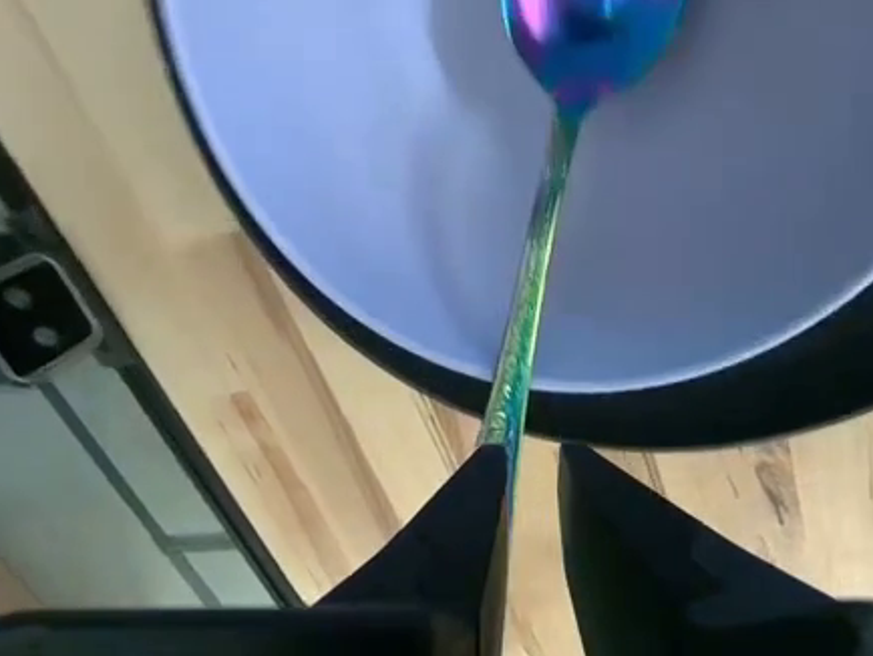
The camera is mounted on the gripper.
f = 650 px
| the spoon seen at (x=592, y=39) lateral side | Right. |
| the spoon seen at (x=592, y=39) offset above or below gripper aim (wrist camera) | Up: 7 centimetres. |
